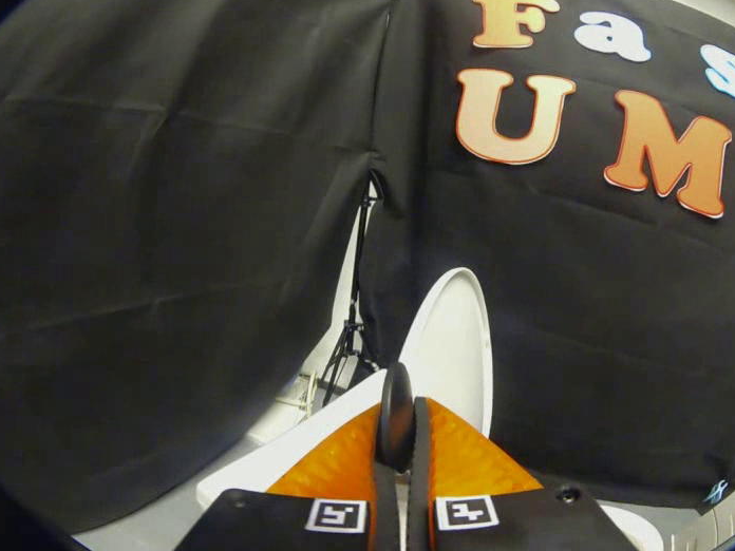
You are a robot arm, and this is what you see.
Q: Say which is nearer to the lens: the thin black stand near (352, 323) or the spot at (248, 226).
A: spot at (248, 226)
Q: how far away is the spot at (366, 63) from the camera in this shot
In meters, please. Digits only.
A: 0.916
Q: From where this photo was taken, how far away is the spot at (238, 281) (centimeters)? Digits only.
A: 74.8
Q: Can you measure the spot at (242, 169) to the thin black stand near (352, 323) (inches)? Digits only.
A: 27.5
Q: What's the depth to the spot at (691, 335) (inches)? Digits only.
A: 23.7
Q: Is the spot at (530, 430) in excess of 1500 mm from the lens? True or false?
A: false
